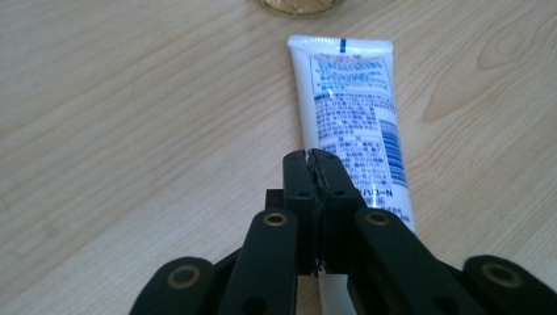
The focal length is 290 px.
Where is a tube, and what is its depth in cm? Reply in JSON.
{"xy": [343, 66], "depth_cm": 15.4}
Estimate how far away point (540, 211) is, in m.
0.144
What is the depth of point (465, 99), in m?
0.166
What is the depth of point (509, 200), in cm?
14.5
